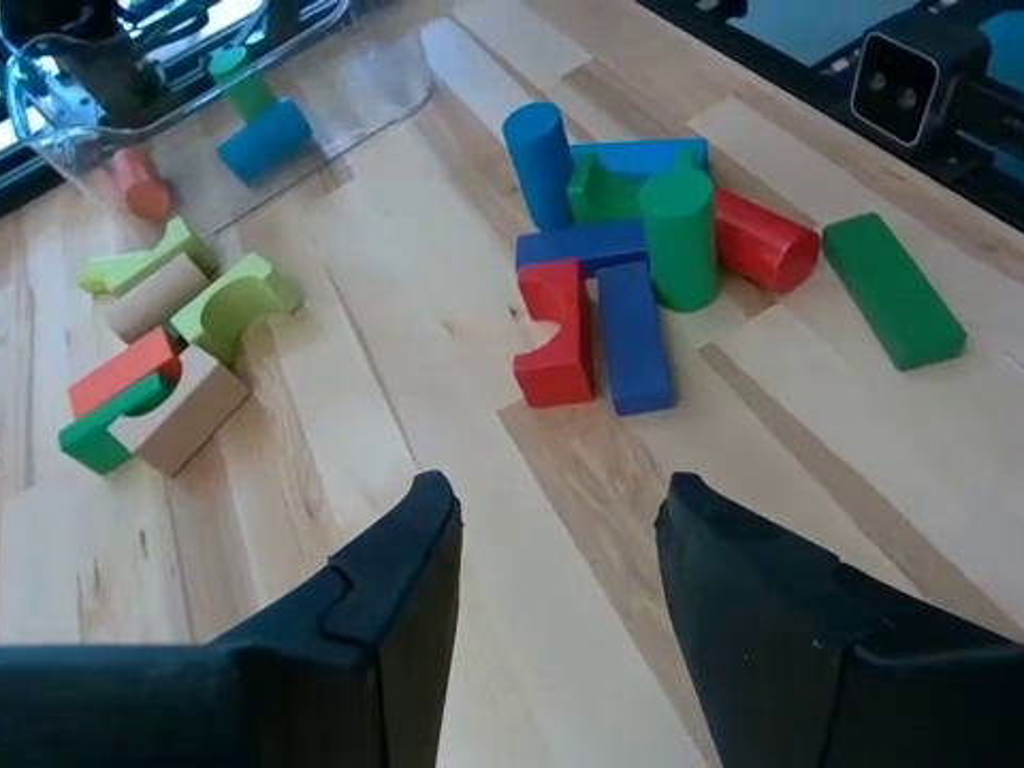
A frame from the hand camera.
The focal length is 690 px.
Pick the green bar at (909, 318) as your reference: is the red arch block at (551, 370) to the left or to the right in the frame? left
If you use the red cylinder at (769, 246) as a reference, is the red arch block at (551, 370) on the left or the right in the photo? left
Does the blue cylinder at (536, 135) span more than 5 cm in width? no
